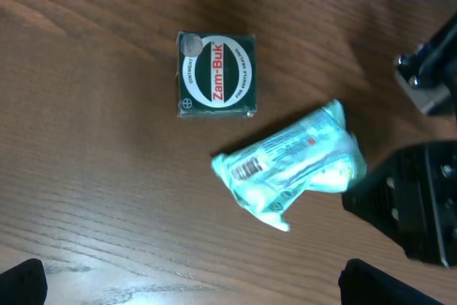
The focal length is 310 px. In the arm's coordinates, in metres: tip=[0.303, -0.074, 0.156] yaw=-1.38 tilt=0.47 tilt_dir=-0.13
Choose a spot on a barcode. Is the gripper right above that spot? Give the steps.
Barcode: at (250, 168)
Spot straight below the gripper: (158, 207)
Error right in the image: about 0.071 m
Error up in the image: about 0.034 m
Image right, in the arm's axes = (cos(yaw), sin(yaw)) = (cos(-1.38), sin(-1.38)) = (0.190, -0.982)
Image up, in the arm's axes = (-sin(yaw), cos(yaw)) = (0.982, 0.190)
Move = error right * image right + error up * image up = 0.071 * (0.190, -0.982) + 0.034 * (0.982, 0.190) = (0.047, -0.063) m
New position = tip + move = (0.303, -0.074) + (0.047, -0.063) = (0.350, -0.137) m
Distance to move = sqrt(0.047^2 + (-0.063)^2) = 0.079 m
Lined up (within 0.02 m)? 0.079 >= 0.02, so no
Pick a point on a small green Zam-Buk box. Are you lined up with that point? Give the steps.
Small green Zam-Buk box: at (217, 56)
Spot straight below the gripper: (158, 207)
Error right in the image: about 0.043 m
Error up in the image: about 0.120 m
Image right, in the arm's axes = (cos(yaw), sin(yaw)) = (cos(-1.38), sin(-1.38)) = (0.190, -0.982)
Image up, in the arm's axes = (-sin(yaw), cos(yaw)) = (0.982, 0.190)
Move = error right * image right + error up * image up = 0.043 * (0.190, -0.982) + 0.120 * (0.982, 0.190) = (0.126, -0.019) m
New position = tip + move = (0.303, -0.074) + (0.126, -0.019) = (0.429, -0.093) m
Distance to move = sqrt(0.126^2 + (-0.019)^2) = 0.127 m
Lined up (within 0.02 m)? 0.127 >= 0.02, so no
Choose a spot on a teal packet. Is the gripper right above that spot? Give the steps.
Teal packet: at (308, 159)
Spot straight below the gripper: (158, 207)
Error right in the image: about 0.115 m
Error up in the image: about 0.042 m
Image right, in the arm's axes = (cos(yaw), sin(yaw)) = (cos(-1.38), sin(-1.38)) = (0.190, -0.982)
Image up, in the arm's axes = (-sin(yaw), cos(yaw)) = (0.982, 0.190)
Move = error right * image right + error up * image up = 0.115 * (0.190, -0.982) + 0.042 * (0.982, 0.190) = (0.063, -0.105) m
New position = tip + move = (0.303, -0.074) + (0.063, -0.105) = (0.366, -0.179) m
Distance to move = sqrt(0.063^2 + (-0.105)^2) = 0.122 m
Lined up (within 0.02 m)? 0.122 >= 0.02, so no
